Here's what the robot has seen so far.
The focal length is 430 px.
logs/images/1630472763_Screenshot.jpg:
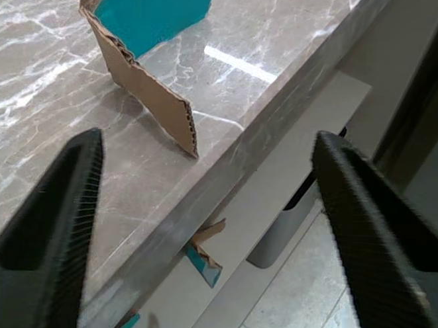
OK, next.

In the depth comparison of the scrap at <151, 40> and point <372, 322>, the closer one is point <372, 322>.
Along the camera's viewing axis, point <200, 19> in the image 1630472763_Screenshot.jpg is 225 mm out.
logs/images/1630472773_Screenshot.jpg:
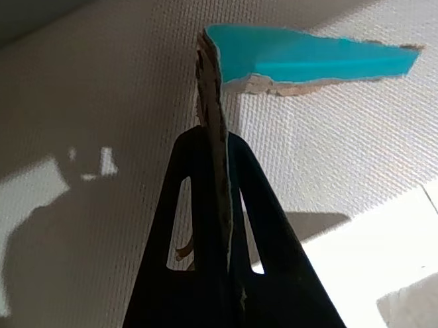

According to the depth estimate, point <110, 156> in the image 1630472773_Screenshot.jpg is 168 mm from the camera.
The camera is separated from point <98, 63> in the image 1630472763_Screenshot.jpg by 206 mm.
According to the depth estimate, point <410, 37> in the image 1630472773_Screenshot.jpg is 174 mm from the camera.
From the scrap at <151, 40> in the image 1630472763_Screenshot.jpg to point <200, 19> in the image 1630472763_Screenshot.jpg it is 35 mm.
